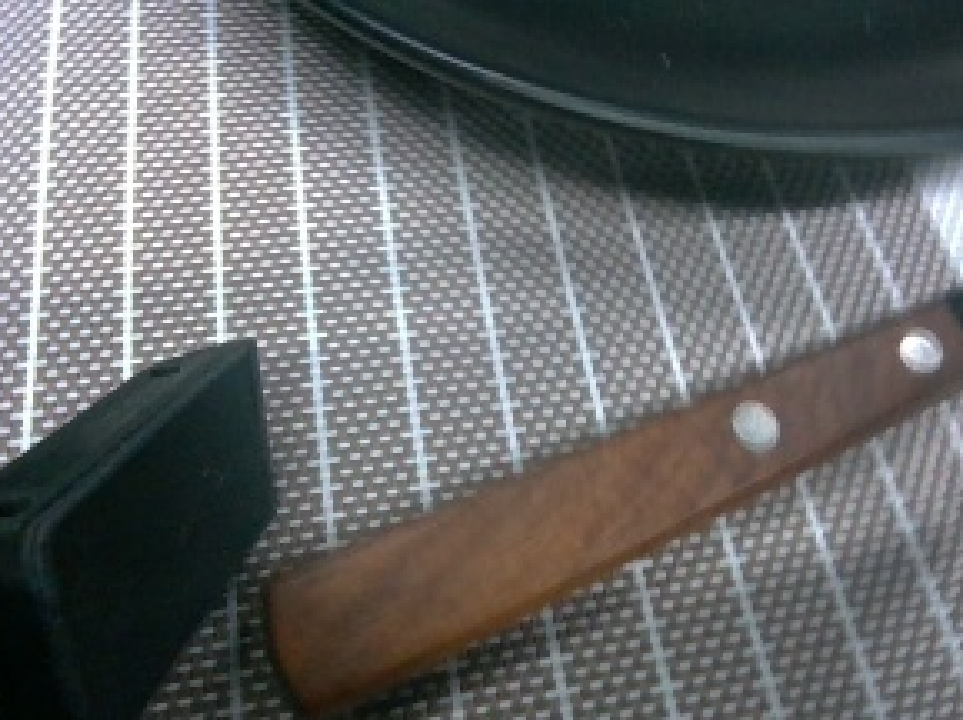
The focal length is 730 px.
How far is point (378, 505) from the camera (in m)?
0.096
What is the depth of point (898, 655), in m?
0.093
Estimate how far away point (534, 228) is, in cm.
11.5
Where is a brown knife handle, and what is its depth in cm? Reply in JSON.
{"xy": [381, 605], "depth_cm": 7.8}
